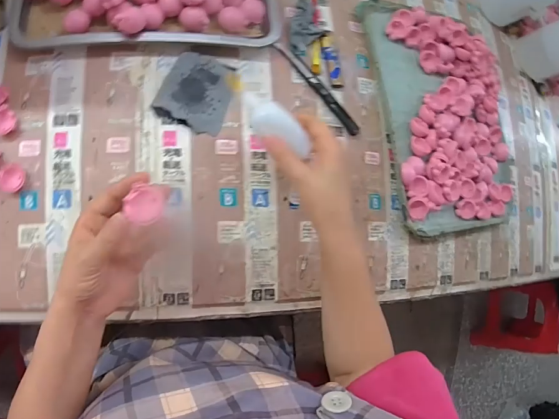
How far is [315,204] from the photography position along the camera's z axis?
1.174 ft

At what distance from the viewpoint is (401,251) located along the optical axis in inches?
19.64

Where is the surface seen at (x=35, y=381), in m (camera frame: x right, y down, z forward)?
(-0.212, 0.153, 0.266)

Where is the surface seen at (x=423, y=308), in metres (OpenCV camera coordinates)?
(0.605, 0.383, 1.470)

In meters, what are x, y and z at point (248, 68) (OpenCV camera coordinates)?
(-0.031, -0.170, 0.441)

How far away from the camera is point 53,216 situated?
0.337 m

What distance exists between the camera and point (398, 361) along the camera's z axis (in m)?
0.355

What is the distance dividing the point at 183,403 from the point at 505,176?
0.609m

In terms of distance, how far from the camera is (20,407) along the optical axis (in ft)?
0.872

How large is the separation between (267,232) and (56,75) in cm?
29.2

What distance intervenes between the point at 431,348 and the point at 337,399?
4.692 feet

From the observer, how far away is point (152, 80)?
0.387m

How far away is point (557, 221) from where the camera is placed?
67.2cm

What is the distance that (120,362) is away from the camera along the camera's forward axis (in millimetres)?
384

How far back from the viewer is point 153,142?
0.384 m
